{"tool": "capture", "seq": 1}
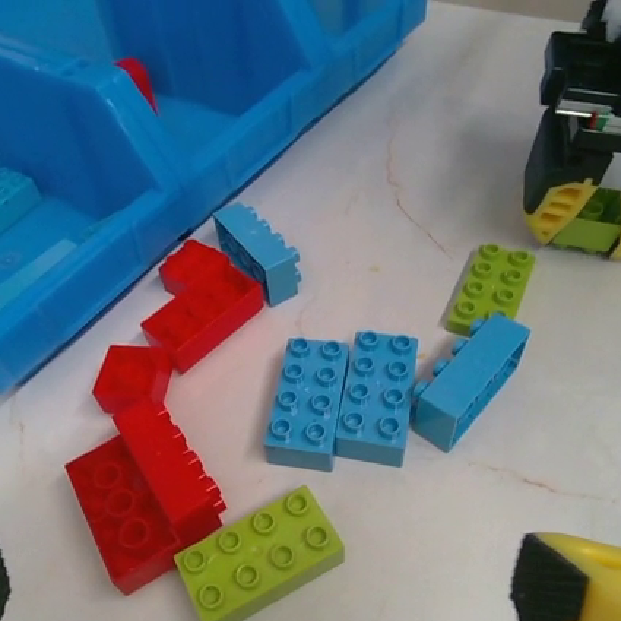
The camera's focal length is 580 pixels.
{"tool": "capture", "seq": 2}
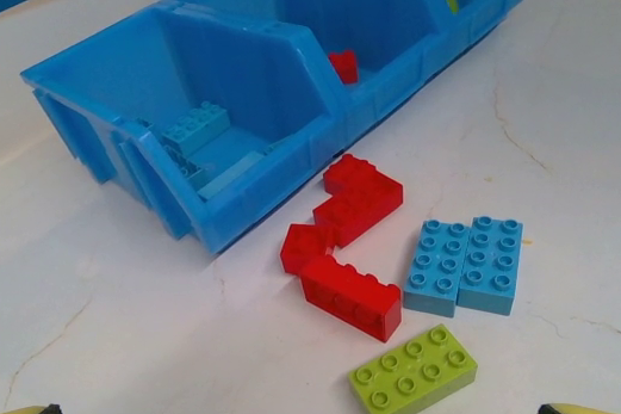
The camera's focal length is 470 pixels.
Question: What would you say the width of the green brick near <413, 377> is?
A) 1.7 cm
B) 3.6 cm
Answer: B)

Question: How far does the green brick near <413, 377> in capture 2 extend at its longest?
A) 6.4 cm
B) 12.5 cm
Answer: A)

